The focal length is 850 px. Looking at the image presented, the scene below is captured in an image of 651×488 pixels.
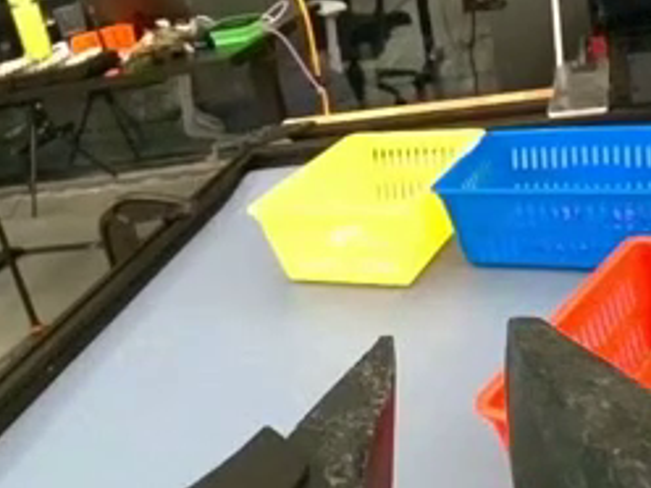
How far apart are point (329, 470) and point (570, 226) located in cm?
43.9

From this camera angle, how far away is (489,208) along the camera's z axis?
1.643 ft

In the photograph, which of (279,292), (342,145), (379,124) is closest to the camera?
(279,292)

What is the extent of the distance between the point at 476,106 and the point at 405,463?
19.85 inches

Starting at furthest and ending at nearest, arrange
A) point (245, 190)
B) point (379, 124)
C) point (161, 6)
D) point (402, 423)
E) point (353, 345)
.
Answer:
point (161, 6) → point (379, 124) → point (245, 190) → point (353, 345) → point (402, 423)

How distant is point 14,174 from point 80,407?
3854 millimetres

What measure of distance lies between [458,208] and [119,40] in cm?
203.0

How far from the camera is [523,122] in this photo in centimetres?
74.6

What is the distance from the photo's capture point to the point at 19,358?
1.711 ft

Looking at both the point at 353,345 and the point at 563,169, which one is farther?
the point at 563,169

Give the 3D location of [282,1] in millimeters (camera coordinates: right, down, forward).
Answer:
(-130, -741, 2578)

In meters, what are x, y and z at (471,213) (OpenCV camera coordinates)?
(0.088, -0.018, 0.509)

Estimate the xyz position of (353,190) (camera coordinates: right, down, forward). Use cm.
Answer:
(2.2, -4.1, 64.7)

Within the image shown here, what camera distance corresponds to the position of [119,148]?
13.260ft

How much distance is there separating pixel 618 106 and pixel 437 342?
36.2cm

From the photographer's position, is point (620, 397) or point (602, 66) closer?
point (620, 397)

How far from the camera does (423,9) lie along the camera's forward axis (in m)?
3.472

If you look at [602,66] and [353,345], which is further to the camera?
[602,66]

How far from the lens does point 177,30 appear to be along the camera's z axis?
7.451 ft

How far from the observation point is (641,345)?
39.7 cm

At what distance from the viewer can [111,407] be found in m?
0.472

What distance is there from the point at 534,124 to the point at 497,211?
26.2 centimetres

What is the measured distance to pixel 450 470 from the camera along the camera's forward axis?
0.367 m
